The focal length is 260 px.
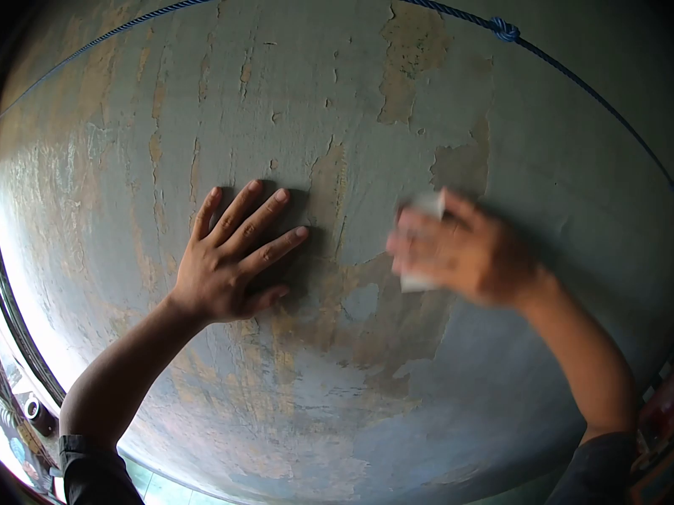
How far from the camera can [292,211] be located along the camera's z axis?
0.258 meters

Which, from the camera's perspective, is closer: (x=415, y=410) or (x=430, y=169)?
(x=430, y=169)

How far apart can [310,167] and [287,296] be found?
0.148m

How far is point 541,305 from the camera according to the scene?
0.202 meters

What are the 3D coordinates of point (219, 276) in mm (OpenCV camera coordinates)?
(-120, 24, 247)

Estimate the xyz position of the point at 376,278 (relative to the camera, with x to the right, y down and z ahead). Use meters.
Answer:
(0.043, 0.029, 0.285)

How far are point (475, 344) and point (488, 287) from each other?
0.508 feet

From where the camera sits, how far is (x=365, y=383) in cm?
35.1

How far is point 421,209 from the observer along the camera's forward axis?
24.9 cm

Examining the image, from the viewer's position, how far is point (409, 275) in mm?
261

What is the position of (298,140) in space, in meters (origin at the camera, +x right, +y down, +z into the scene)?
(-0.037, -0.107, 0.229)

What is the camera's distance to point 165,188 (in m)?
0.247

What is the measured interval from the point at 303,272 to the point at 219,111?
0.646 ft

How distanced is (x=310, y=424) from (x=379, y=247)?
1.185ft

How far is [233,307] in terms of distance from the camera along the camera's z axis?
0.263 metres

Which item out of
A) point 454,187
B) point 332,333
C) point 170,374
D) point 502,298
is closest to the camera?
point 502,298

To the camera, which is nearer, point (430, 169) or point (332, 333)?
point (430, 169)

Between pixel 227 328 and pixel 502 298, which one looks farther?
pixel 227 328

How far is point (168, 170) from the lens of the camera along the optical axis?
0.239 m

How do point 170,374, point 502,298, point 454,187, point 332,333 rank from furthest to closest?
point 170,374, point 332,333, point 454,187, point 502,298

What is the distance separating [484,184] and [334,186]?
0.159 metres

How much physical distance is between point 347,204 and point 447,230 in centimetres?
10.1

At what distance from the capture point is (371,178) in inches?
9.56
